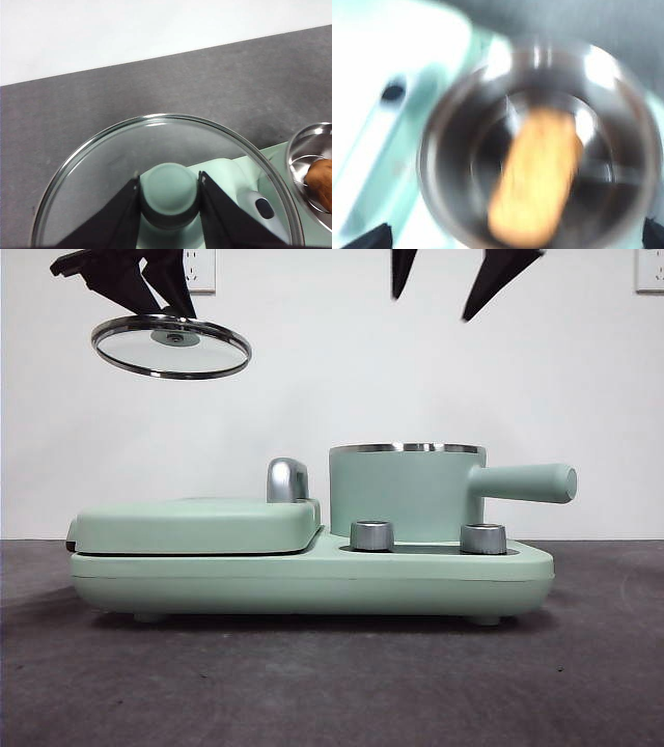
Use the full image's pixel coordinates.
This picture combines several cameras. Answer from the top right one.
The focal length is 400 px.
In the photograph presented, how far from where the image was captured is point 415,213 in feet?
1.126

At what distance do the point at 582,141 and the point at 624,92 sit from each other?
4.6 cm

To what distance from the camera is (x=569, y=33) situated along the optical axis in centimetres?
40.7

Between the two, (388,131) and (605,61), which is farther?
(388,131)

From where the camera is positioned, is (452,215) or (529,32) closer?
(452,215)

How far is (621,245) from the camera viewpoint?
23.7 centimetres

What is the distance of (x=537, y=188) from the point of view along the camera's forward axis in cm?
25.0

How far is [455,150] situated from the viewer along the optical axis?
0.872ft

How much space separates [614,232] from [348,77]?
0.236m

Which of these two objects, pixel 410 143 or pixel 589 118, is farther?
pixel 410 143

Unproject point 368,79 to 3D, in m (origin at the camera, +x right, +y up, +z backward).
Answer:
(-0.102, 0.036, -0.329)

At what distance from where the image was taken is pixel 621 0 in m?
0.405

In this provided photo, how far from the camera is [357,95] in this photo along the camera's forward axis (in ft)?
1.077

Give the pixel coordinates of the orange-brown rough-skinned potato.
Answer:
[534,180]

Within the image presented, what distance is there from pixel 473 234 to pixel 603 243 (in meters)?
0.080

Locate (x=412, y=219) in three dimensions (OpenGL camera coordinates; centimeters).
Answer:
(-7.2, -8.0, -34.2)

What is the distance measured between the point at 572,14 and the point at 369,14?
0.194m

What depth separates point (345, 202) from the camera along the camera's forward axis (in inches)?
11.16
